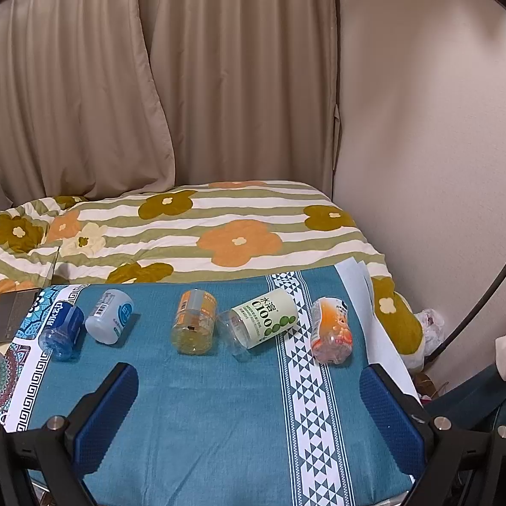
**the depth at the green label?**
13.9 inches

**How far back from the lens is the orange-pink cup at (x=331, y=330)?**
13.2 inches

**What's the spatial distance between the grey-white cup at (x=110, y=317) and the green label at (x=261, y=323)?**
9.0 inches

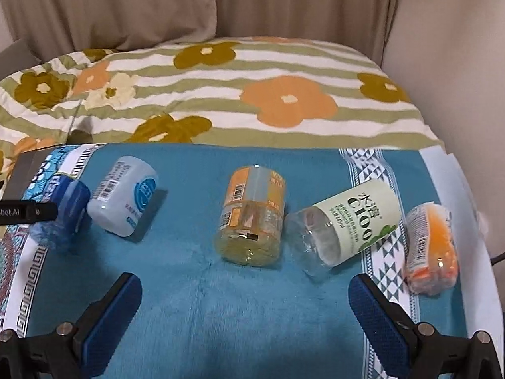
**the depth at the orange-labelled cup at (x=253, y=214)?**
8.1 inches

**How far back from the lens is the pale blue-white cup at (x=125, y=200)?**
9.0 inches

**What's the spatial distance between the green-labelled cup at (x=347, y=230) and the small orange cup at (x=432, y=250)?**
3.9 inches

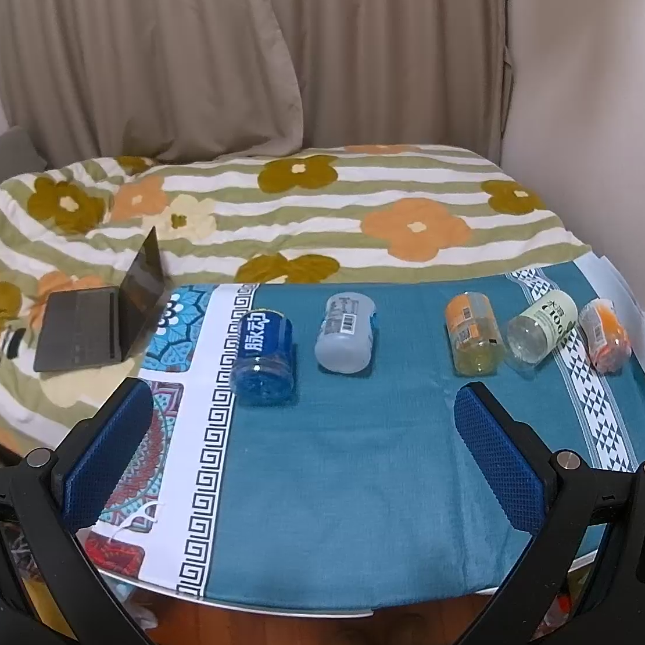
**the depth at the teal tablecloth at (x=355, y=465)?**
12.1 inches

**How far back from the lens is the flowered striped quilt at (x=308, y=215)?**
38.5 inches

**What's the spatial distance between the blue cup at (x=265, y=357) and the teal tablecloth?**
5.4 inches

